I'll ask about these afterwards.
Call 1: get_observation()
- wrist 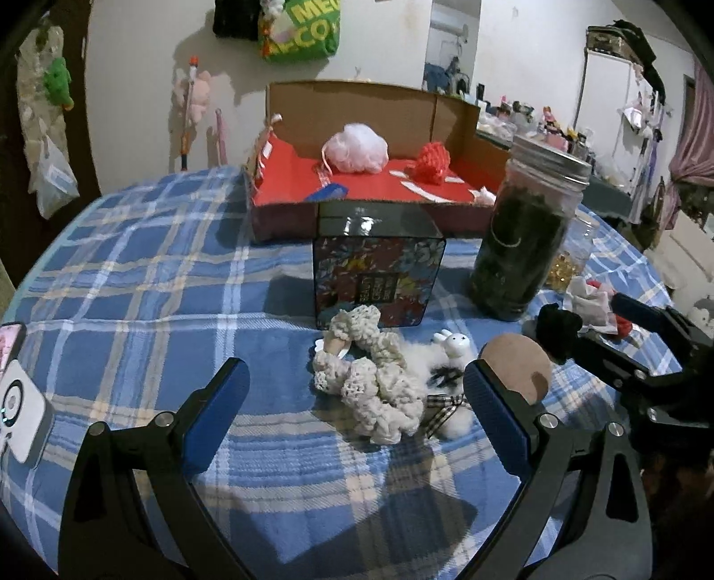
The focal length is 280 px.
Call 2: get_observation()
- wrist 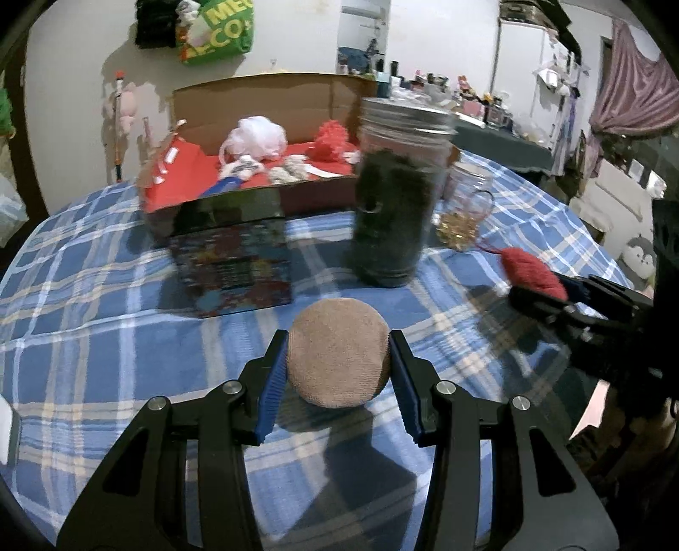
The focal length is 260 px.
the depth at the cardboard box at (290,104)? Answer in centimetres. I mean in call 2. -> From the lens, the cardboard box at (290,104) is about 38.8 cm away.
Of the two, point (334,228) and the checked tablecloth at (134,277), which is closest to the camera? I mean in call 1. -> Out of point (334,228) and the checked tablecloth at (134,277), closest to the camera is point (334,228).
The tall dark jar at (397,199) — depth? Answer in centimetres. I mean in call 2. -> The z-distance from the camera to the tall dark jar at (397,199) is 14.8 cm.
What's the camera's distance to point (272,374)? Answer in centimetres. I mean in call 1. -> Along the camera's viewing axis, point (272,374) is 13.9 cm out.
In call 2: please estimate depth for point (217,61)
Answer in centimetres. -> Measured from the camera, point (217,61) is 81.3 cm away.
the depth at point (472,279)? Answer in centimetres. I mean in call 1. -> Judging by eye, point (472,279) is 20.1 cm from the camera.
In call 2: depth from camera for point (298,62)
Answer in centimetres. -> The distance from the camera to point (298,62) is 97.9 cm.
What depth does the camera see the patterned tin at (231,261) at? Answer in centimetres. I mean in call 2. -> In camera coordinates, the patterned tin at (231,261) has a depth of 13.8 cm.
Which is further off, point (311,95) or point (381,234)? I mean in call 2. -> Checking point (311,95) against point (381,234), the farther from the camera turns out to be point (311,95).
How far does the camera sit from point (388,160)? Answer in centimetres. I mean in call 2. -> The estimated depth of point (388,160) from the camera is 13.5 cm.
